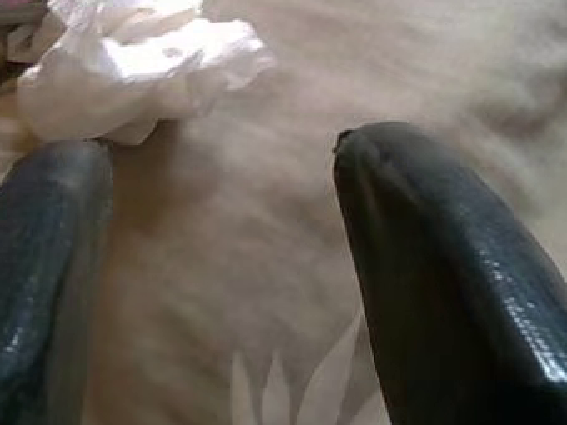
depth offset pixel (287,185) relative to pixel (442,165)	7 cm
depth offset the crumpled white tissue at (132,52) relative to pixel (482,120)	-2 cm
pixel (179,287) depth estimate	14 cm
